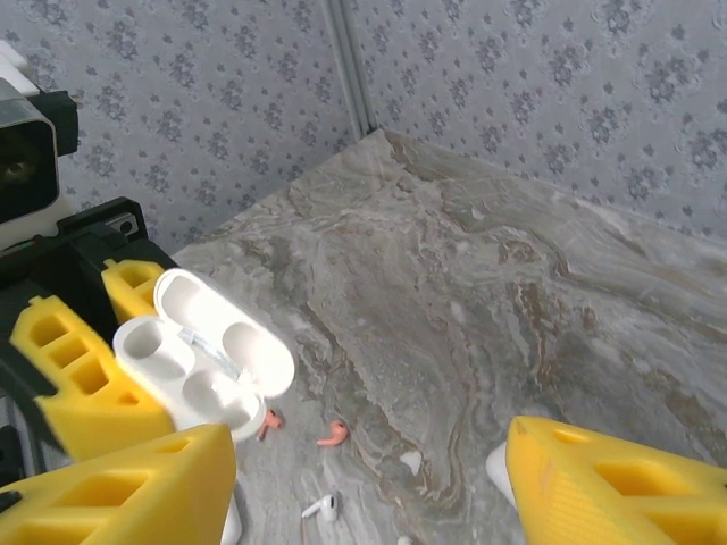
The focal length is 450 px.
depth to pixel x=135, y=150 - 68.7 cm
3D distance between pixel x=135, y=150 and pixel x=206, y=420 - 67.1 cm
pixel x=446, y=134 distance from lens - 77.3 cm
pixel x=168, y=200 range from camera - 75.4 cm
pixel x=499, y=328 depth - 48.3 cm
